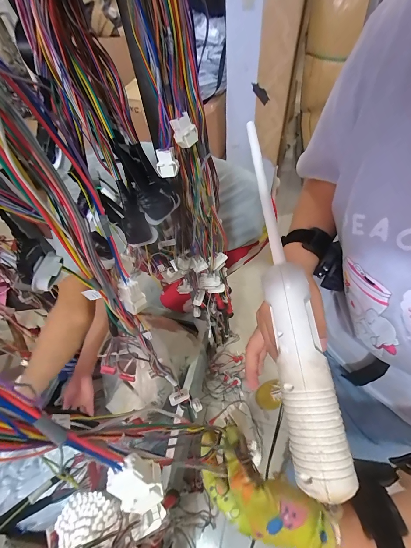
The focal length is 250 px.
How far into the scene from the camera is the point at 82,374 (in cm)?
71.1

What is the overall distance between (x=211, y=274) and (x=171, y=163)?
273 millimetres

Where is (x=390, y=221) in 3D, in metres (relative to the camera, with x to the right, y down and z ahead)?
(0.168, -0.047, 0.231)

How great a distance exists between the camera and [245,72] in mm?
1112

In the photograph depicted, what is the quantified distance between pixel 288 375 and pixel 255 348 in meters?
0.110

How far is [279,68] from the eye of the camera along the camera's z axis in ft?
3.412

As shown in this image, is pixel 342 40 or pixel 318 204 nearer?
pixel 318 204

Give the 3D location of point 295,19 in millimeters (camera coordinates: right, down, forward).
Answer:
(337, -955, 957)

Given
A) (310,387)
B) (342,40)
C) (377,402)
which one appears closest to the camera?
(310,387)

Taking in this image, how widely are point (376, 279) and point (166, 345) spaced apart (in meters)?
0.576

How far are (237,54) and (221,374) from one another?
52.40 inches

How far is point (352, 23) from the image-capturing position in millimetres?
1058

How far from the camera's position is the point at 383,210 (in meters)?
0.233

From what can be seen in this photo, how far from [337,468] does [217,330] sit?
704mm

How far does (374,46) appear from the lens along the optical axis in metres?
0.199

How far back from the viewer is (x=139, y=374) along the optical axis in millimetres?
716

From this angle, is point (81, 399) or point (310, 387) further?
point (81, 399)

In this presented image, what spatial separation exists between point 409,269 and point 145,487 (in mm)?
269

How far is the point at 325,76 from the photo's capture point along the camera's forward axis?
1186mm

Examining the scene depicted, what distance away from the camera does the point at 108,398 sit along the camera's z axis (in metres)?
0.758

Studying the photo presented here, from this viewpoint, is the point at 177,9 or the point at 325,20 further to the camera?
the point at 325,20

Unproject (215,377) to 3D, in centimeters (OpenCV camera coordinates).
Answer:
(4.2, 43.1, 106.3)

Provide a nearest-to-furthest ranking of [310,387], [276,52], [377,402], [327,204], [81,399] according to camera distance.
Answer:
[310,387] < [327,204] < [377,402] < [81,399] < [276,52]
